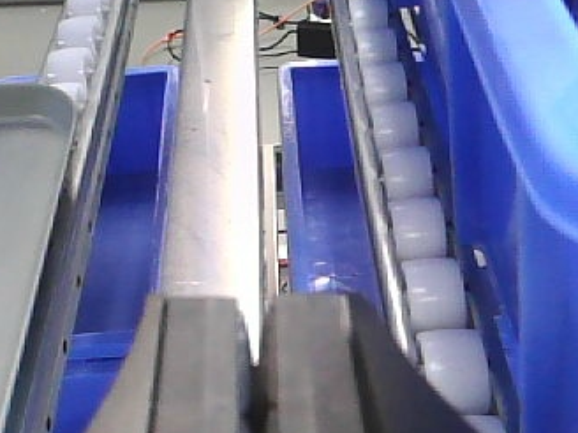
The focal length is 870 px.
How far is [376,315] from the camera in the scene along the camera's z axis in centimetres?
10.8

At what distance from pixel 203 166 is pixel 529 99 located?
218 millimetres

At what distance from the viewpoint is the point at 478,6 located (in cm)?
19.7

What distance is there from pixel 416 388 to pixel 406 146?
0.35 meters

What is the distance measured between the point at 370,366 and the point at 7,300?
10.27 inches

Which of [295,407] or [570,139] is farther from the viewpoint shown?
[570,139]

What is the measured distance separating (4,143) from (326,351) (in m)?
0.34

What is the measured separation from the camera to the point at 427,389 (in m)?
0.10

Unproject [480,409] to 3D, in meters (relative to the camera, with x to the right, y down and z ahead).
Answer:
(0.070, 0.070, 0.336)

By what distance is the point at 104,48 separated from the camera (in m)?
0.52

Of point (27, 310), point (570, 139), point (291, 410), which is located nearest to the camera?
point (291, 410)

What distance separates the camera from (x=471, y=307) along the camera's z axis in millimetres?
364

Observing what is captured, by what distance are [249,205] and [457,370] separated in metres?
0.10

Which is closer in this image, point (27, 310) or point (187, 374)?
point (187, 374)

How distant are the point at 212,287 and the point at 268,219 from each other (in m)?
0.06

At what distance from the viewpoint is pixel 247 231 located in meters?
0.34

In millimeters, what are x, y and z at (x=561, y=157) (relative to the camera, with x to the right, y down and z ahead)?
(49, -11, 159)

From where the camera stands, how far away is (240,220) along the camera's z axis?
347 millimetres

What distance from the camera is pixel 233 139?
1.272ft

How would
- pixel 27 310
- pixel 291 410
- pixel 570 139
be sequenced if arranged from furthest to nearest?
pixel 27 310
pixel 570 139
pixel 291 410

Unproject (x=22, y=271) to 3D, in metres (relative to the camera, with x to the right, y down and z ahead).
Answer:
(-0.104, 0.022, 0.342)

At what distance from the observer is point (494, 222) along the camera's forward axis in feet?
1.10
